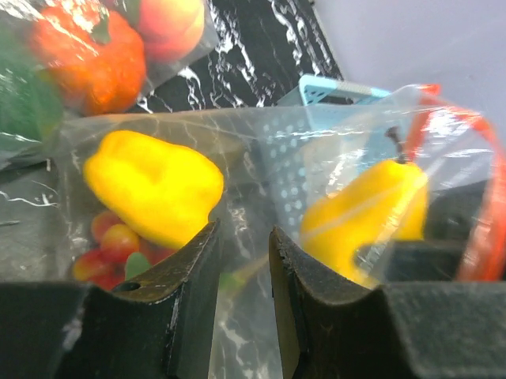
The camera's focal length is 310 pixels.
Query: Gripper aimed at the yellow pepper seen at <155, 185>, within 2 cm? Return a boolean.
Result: False
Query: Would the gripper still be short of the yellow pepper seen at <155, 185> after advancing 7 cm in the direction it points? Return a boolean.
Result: False
